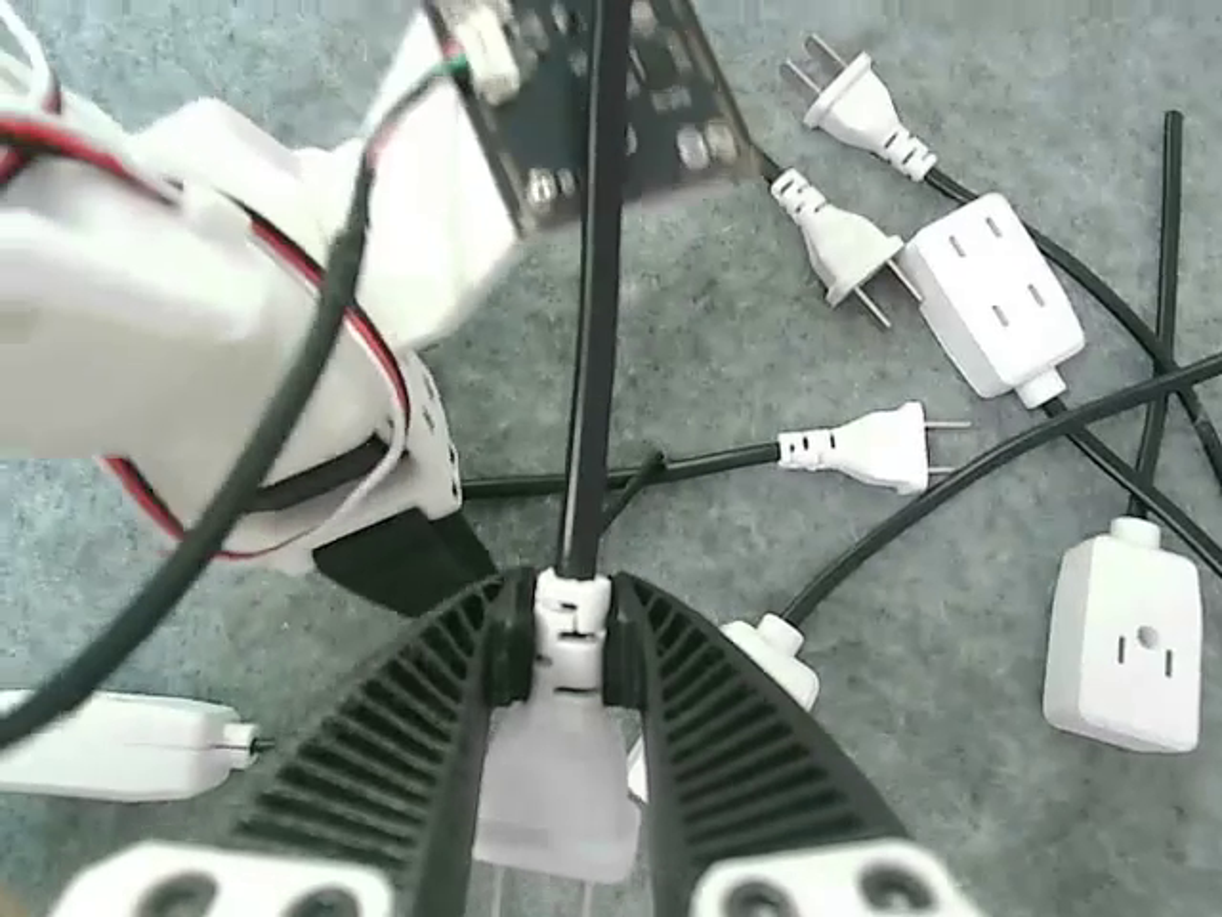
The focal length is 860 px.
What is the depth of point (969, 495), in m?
0.241
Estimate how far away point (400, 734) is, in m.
0.094
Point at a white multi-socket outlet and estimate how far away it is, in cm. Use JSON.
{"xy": [991, 287], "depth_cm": 23.0}
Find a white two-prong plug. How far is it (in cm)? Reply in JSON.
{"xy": [554, 763], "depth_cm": 12.7}
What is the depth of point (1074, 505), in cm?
24.0
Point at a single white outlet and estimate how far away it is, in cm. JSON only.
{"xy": [1127, 640], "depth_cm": 21.3}
